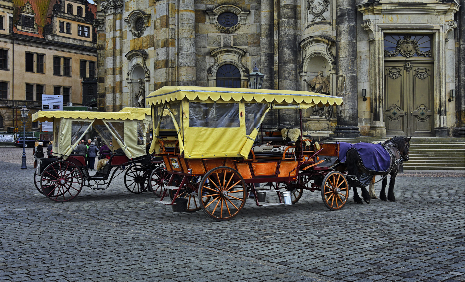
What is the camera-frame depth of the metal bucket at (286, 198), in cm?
976.6
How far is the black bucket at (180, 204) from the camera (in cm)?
916.4
